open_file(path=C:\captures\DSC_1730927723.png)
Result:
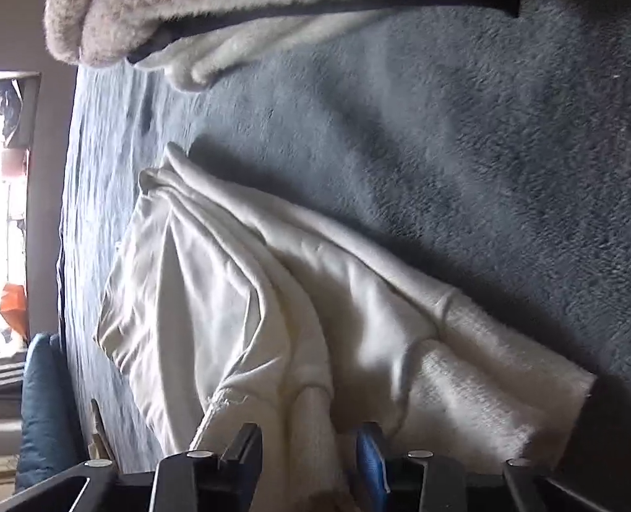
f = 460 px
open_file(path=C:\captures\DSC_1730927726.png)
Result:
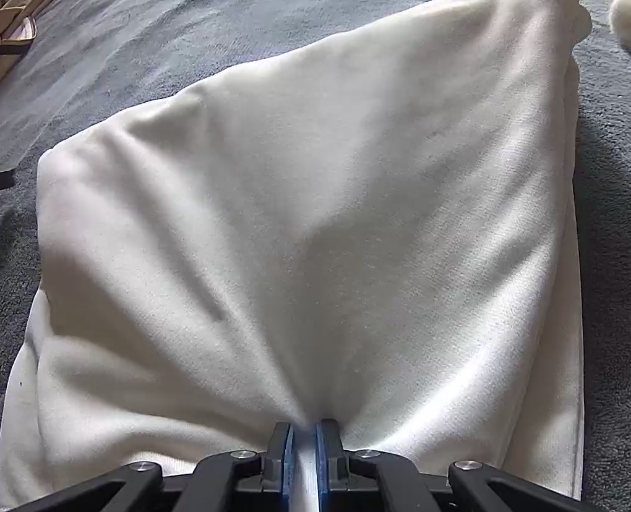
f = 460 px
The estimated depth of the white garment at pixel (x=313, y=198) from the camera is 0.161 metres.
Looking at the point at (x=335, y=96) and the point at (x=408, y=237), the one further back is the point at (x=335, y=96).
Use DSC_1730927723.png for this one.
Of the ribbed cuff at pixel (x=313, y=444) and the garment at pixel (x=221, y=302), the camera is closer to the ribbed cuff.
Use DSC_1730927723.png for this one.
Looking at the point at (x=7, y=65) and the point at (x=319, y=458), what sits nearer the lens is the point at (x=319, y=458).
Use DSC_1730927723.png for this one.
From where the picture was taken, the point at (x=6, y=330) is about 2.157 metres away.
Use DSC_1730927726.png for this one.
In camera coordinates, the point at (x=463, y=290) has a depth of 0.134 metres.
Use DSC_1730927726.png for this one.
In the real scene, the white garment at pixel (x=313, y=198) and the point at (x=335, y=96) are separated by 0.043 metres, point to point.
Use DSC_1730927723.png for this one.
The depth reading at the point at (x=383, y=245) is 0.184 metres.
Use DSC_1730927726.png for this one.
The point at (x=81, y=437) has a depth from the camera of 0.150 metres.
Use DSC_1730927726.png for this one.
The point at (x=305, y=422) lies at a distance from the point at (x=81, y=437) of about 0.088 metres.
